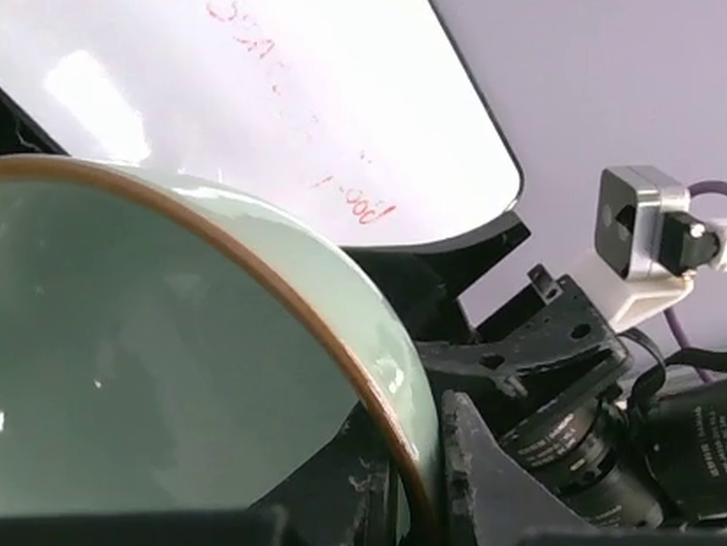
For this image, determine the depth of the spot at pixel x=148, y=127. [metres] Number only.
0.472
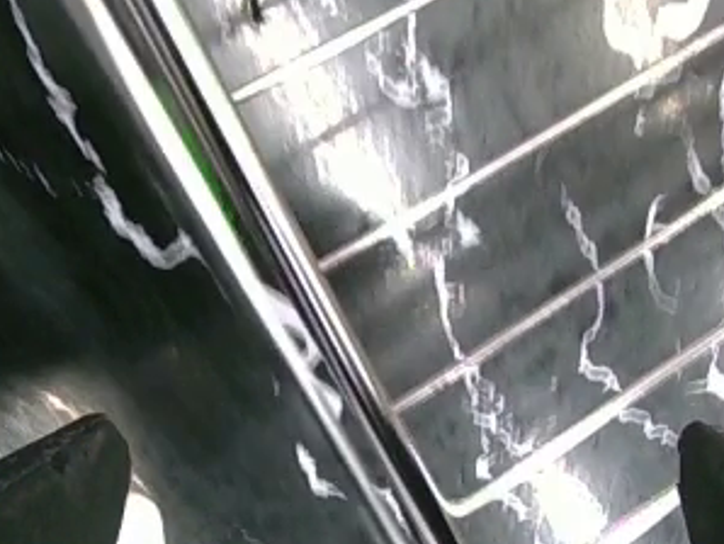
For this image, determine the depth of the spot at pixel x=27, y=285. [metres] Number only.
0.161
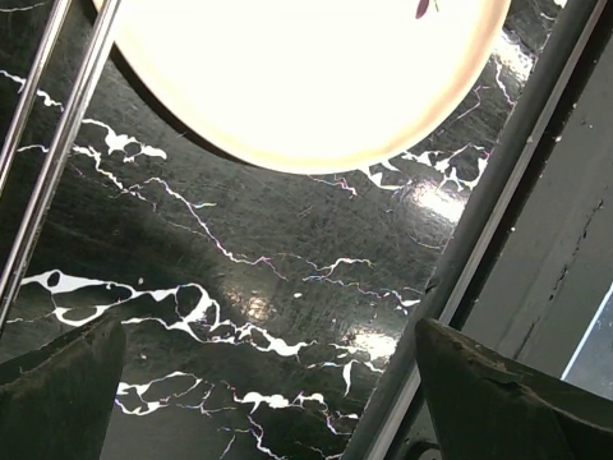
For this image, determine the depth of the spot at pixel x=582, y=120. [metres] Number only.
0.329
